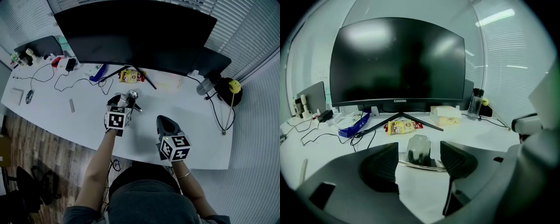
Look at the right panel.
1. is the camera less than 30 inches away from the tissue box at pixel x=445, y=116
Yep.
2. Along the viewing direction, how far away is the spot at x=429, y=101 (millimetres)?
260 millimetres.
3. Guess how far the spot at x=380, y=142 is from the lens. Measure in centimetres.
17.6 centimetres.
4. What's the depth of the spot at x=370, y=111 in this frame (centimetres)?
30.6 centimetres.
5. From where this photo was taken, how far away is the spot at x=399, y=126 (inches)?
9.6 inches.
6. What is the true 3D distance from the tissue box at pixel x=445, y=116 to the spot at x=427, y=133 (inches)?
4.1 inches.
